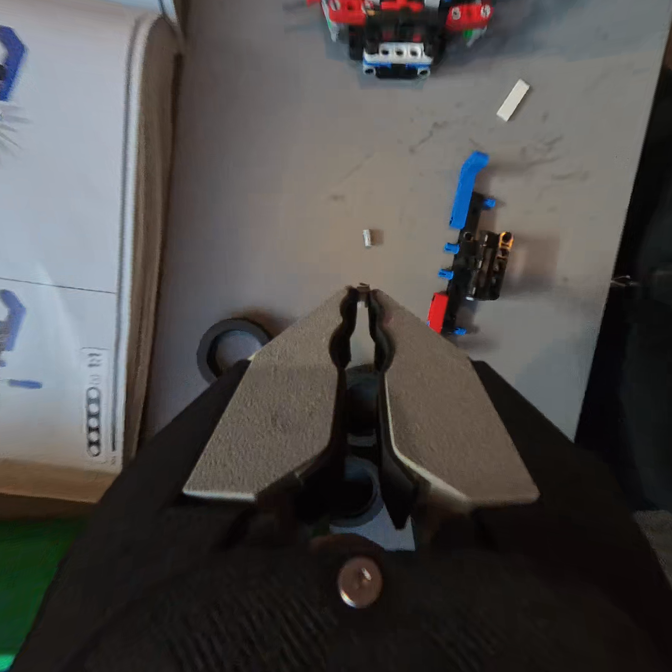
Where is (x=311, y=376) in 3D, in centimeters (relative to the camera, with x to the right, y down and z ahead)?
(-0.5, 1.0, 9.2)

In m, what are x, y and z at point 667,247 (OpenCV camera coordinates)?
(0.224, -0.060, 0.226)

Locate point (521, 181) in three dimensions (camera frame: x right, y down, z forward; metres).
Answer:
(0.118, -0.098, 0.218)

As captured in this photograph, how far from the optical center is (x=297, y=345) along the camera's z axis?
103 millimetres

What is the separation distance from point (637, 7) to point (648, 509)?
15.25 inches

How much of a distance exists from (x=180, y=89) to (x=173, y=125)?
0.02m

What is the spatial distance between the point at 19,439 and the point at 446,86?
31.4 centimetres

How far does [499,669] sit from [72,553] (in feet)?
0.21

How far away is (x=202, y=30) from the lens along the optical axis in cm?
21.2

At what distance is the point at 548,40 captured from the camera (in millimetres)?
211

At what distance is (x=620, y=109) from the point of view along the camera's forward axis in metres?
0.21

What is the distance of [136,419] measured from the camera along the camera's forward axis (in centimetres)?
21.8

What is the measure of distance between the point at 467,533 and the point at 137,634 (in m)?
0.05

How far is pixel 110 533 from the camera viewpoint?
0.06 metres

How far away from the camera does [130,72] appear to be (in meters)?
0.17

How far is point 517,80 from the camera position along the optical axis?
213mm

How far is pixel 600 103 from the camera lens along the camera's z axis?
0.700 ft

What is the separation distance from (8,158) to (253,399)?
19.3 centimetres
